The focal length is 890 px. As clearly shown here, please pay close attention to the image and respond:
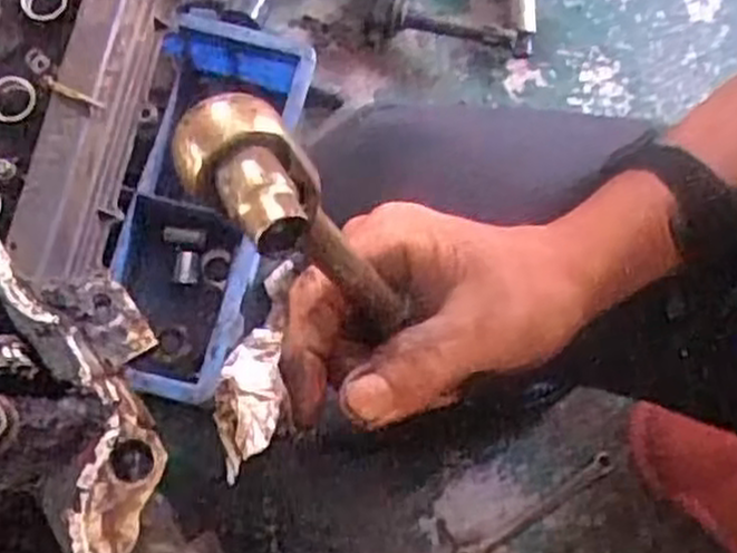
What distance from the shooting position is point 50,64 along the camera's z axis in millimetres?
681

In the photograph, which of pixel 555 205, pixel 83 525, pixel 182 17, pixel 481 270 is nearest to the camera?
pixel 83 525

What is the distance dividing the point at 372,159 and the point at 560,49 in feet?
0.699

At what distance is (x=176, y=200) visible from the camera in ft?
2.448

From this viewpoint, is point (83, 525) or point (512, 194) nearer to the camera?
point (83, 525)

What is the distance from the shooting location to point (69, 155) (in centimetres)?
66.2

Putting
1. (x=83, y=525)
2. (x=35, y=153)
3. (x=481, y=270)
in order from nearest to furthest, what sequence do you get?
(x=83, y=525) → (x=481, y=270) → (x=35, y=153)

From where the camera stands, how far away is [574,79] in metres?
0.873

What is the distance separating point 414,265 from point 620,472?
21.38 inches

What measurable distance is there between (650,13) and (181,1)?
0.463m

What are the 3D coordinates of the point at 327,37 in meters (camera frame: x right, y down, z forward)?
(-0.041, -0.236, 0.861)

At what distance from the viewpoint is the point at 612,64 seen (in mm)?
874

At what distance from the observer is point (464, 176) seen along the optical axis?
0.887 metres

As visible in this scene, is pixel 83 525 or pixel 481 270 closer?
pixel 83 525

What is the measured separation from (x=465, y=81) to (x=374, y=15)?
112 millimetres

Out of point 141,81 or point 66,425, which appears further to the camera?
point 141,81

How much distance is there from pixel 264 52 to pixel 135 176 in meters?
0.158

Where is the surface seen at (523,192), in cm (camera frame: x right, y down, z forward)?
(15.3, -8.5, 89.3)

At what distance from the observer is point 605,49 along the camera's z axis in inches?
34.48

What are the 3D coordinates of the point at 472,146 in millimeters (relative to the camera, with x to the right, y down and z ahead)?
(102, -129, 881)

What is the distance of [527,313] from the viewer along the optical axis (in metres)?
0.297

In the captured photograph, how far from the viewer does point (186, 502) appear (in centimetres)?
74.3

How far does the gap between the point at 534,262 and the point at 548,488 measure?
510 millimetres
